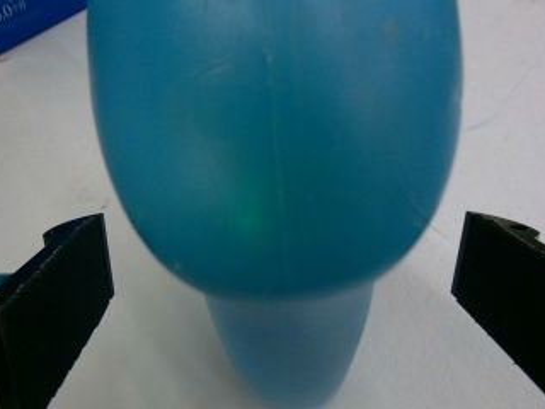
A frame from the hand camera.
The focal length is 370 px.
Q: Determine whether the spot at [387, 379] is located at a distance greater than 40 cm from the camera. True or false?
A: false
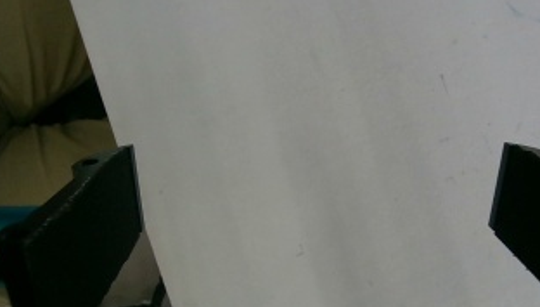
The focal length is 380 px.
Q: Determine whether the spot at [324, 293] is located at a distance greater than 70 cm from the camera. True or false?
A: false
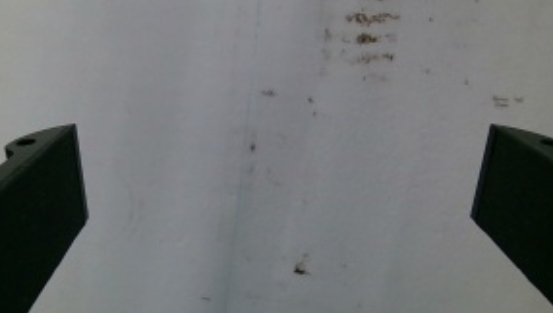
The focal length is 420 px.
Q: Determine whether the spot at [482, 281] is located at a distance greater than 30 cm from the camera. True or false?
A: false
